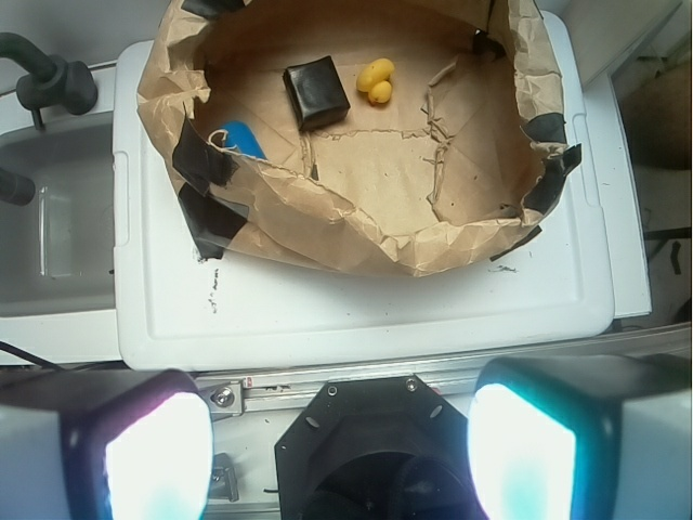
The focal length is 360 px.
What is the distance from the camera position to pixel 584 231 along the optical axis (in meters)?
0.286

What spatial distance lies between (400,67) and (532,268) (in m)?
0.202

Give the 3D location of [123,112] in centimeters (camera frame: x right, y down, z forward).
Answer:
(-18.0, -13.4, 30.1)

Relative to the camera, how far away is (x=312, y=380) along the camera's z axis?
27.9cm

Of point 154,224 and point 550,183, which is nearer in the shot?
point 550,183

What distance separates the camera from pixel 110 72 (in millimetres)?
310

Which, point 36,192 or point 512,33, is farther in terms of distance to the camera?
point 36,192

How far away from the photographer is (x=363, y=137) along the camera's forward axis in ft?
0.983

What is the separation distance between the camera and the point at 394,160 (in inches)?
11.70

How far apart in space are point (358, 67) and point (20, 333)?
1.234ft

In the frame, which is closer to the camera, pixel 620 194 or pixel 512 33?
pixel 512 33

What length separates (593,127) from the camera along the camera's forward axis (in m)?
0.294

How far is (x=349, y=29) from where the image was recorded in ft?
0.963

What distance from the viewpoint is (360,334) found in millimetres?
281

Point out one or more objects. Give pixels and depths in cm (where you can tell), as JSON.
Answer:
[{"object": "black square pouch", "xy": [316, 93], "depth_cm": 27.9}, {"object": "metal rail", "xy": [292, 387], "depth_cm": 27.9}, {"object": "white worktop", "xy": [325, 314], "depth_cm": 28.3}, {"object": "crumpled paper basin", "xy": [357, 244]}, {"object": "yellow duck", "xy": [374, 79], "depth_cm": 28.5}]

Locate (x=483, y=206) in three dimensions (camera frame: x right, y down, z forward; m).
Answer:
(0.126, -0.048, 0.290)

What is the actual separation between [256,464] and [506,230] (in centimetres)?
24.7

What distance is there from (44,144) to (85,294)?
0.146 metres
